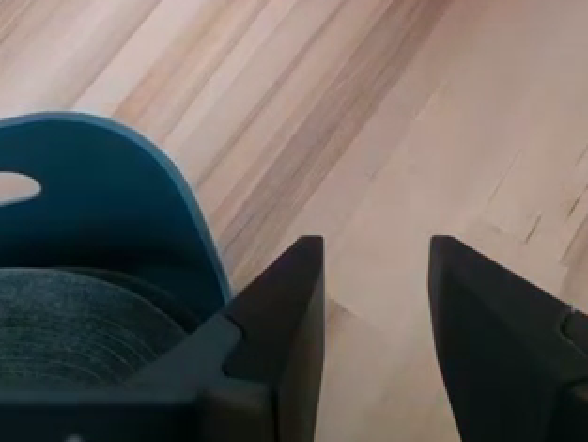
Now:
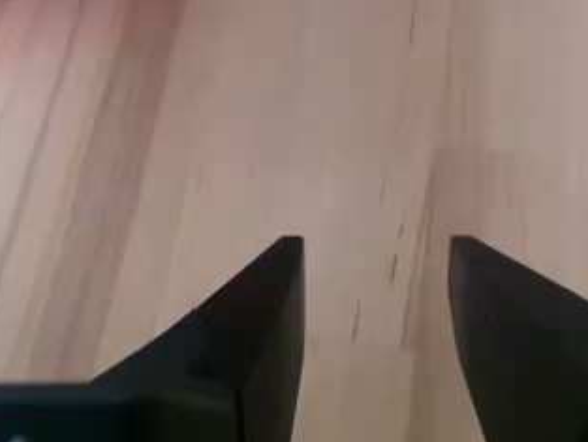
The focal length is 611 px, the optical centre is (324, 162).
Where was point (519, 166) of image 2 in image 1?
out of view
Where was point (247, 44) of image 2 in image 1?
[514, 10]
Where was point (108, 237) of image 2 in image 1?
[361, 102]
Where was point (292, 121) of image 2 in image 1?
[531, 76]
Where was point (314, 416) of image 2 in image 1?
hidden
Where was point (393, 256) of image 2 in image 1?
[576, 198]
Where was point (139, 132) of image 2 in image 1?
[410, 40]
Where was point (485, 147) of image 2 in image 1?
out of view
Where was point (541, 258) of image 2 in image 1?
out of view
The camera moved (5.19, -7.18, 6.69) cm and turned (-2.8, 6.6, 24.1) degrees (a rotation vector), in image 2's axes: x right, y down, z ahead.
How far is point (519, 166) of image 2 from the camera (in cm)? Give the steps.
Match in image 1: out of view, so can't triangulate
Depth by eye ≈ 22.0 cm
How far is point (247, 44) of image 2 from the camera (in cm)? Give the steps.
Match in image 1: (514, 10)
Lens distortion: small
Without the rotation = (514, 10) rotated by (2.8, -6.6, -24.1) degrees = (360, -67)
Shift in x = 360 - 247 = 113 px
Pixels from centre = 360 - 324 = 36 px
Depth = (focal length · move right - pixels from centre · move ahead) / shift = (611 · 5.19 - 36 · 6.69) / 113 = (3171.09 - 240.84) / 113 = 2930.25 / 113 = 25.9 cm
